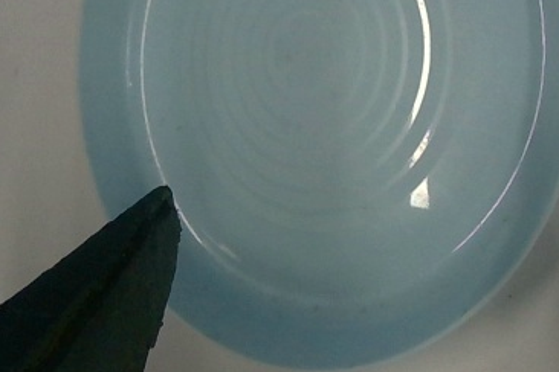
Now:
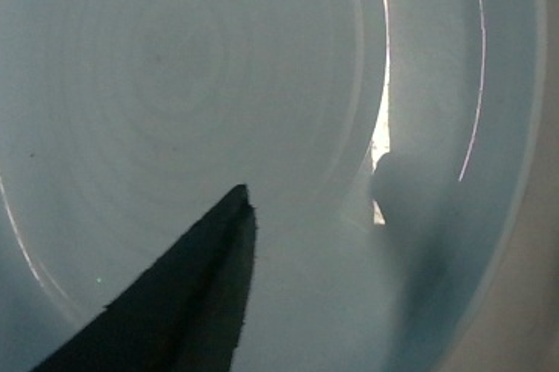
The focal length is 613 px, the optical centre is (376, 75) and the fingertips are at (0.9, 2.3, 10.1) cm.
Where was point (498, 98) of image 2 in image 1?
[554, 95]
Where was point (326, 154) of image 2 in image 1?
[419, 135]
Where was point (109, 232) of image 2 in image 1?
[243, 187]
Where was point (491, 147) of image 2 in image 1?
[547, 131]
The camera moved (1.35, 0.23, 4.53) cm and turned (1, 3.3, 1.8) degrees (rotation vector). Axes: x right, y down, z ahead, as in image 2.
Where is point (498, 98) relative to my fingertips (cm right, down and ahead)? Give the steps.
In image 1: (554, 95)
Lens distortion: small
With the camera's turn undone = (554, 95) rotated by (-1, -3.3, -1.8) degrees = (517, 100)
Disparity in x = 517 - 498 = 19 px
Pixels from centre = 517 - 376 = 141 px
Depth = (focal length × move right - pixels from centre × move ahead) / disparity = (613 × 1.35 - 141 × 4.53) / 19 = (827.55 - 638.73) / 19 = 188.82 / 19 = 9.9 cm
Right of the camera = (x - centre x) × depth / focal length = (498 - 376) × 9.9 / 613 = 2.0 cm
Down from the camera = (y - centre y) × depth / focal length = (98 - 75) × 9.9 / 613 = 0.4 cm
From the fingertips = (right, down, depth) - fingertips = (2.0, 0.4, 9.9) - (0.9, 2.3, 10.1) = (1.1, -1.9, -0.2) cm
Between the fingers? maybe
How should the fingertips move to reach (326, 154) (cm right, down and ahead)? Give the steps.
In image 1: (419, 135)
Lens distortion: small
With the camera's turn undone = (419, 135) rotated by (-1, -3.3, -1.8) degrees = (386, 145)
Disparity in x = 386 - 326 = 60 px
Pixels from centre = 386 - 376 = 10 px
Depth = (focal length × move right - pixels from centre × move ahead) / disparity = (613 × 1.35 - 10 × 4.53) / 60 = (827.55 - 45.3) / 60 = 782.25 / 60 = 13.0 cm
Right of the camera = (x - centre x) × depth / focal length = (326 - 376) × 13.0 / 613 = -1.1 cm
Down from the camera = (y - centre y) × depth / focal length = (154 - 75) × 13.0 / 613 = 1.7 cm
From the fingertips = (right, down, depth) - fingertips = (-1.1, 1.7, 13.0) - (0.9, 2.3, 10.1) = (-2.0, -0.6, 2.9) cm
Between the fingers? no
